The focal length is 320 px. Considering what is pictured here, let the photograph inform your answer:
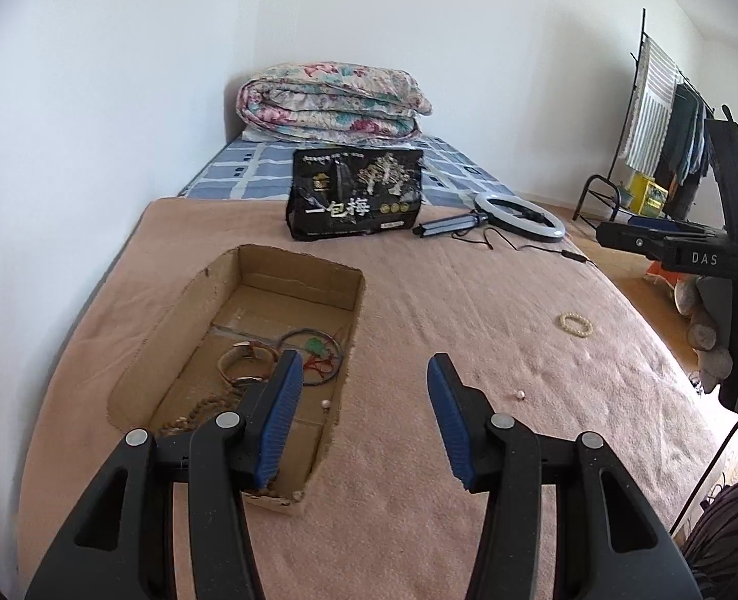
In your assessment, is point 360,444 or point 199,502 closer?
point 199,502

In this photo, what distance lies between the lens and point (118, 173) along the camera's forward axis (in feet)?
1.231

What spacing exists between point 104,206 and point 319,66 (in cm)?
94.2

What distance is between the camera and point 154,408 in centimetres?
23.6

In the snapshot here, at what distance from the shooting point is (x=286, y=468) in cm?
23.1

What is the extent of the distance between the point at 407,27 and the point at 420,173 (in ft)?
4.319

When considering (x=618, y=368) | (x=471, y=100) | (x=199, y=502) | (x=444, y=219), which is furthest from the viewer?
(x=471, y=100)

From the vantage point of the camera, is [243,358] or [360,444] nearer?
[360,444]

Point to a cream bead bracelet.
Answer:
[575, 323]

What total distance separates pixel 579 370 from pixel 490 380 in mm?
152

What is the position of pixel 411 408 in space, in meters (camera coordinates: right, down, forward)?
(0.042, 0.107, 0.300)

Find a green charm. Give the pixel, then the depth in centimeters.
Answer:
(315, 347), 33.4 centimeters

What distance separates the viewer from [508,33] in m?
1.201

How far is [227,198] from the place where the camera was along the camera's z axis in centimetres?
62.7

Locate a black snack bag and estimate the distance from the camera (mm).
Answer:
(354, 200), 510 mm

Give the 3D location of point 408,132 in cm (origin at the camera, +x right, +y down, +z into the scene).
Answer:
(16.0, -66.5, 114.0)

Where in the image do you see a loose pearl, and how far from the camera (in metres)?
[520, 394], 0.319 metres

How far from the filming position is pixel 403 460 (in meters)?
0.257

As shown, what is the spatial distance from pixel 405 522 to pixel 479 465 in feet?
0.663

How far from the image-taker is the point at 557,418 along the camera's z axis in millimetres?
300

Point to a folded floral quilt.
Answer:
[330,100]

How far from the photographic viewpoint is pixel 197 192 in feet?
2.092

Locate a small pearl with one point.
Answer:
[325,404]
